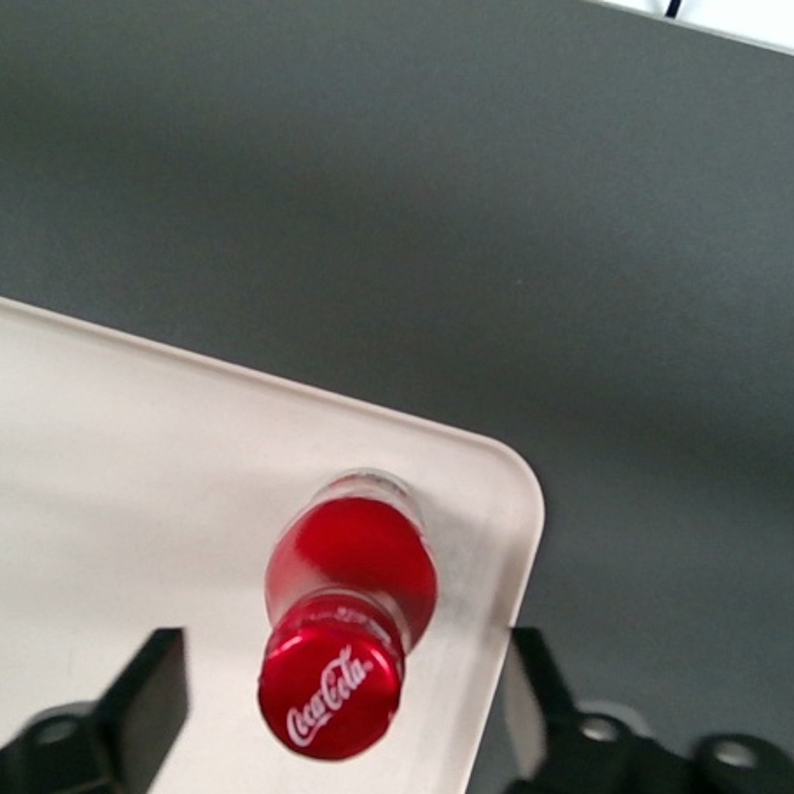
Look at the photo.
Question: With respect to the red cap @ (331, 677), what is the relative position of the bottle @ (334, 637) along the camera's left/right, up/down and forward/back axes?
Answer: 0.1 centimetres to the right, 0.9 centimetres up, 0.1 centimetres forward

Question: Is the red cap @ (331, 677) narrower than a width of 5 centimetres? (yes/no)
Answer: yes

